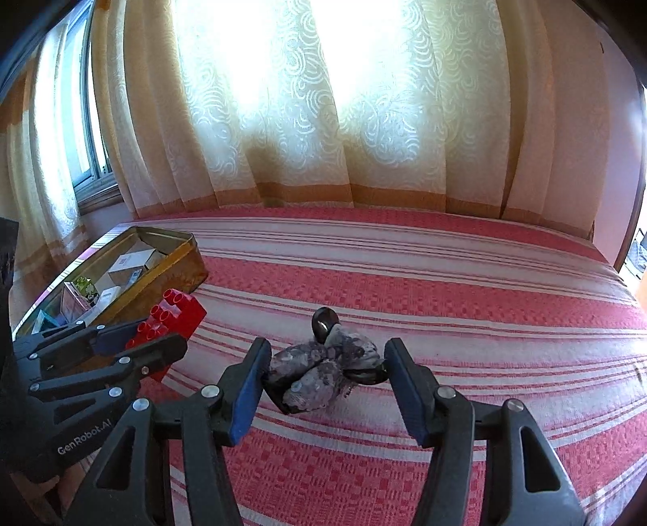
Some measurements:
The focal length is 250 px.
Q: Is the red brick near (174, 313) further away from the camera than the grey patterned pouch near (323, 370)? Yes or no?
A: Yes
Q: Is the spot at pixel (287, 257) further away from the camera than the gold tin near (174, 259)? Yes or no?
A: Yes
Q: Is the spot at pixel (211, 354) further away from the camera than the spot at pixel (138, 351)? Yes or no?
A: Yes
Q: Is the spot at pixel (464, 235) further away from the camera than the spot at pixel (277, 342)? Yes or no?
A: Yes
